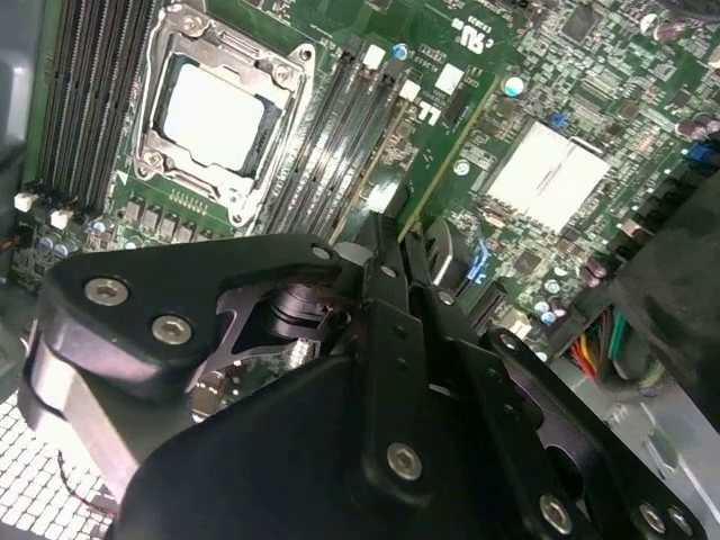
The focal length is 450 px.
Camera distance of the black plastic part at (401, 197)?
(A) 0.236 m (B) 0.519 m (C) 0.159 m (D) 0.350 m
(A) 0.236 m
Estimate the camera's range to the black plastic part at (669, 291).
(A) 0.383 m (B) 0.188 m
(B) 0.188 m
